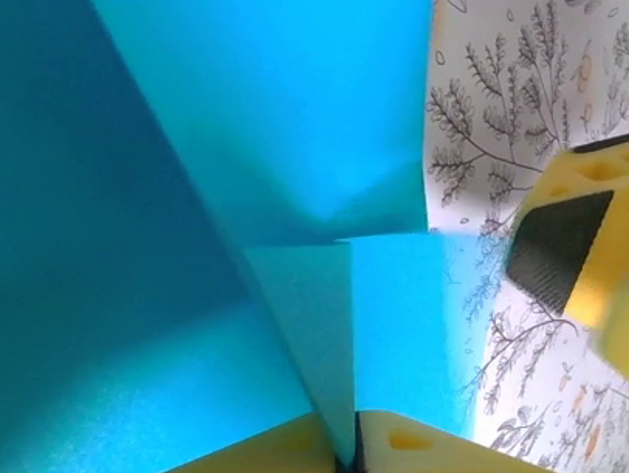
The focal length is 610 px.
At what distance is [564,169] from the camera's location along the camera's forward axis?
136 mm

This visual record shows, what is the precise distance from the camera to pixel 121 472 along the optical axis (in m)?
0.11

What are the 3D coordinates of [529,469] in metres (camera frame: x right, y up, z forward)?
(0.025, -0.027, 0.070)

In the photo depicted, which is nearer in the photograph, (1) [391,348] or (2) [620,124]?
(1) [391,348]

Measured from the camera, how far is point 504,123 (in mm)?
181

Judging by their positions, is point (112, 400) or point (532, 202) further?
point (532, 202)

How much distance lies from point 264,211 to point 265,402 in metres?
0.04

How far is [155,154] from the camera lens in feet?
0.32

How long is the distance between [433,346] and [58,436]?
4.48 inches

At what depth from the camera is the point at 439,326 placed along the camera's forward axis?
181mm

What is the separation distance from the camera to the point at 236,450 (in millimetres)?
78

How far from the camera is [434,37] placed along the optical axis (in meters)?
0.14

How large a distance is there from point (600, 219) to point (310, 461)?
0.282 ft

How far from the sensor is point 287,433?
8.2cm

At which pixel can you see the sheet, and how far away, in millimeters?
[226, 75], 103 millimeters

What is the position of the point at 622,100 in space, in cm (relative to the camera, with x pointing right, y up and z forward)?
(13.7, 6.1, 25.9)

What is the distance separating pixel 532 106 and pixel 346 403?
14.2cm

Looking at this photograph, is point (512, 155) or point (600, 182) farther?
point (512, 155)
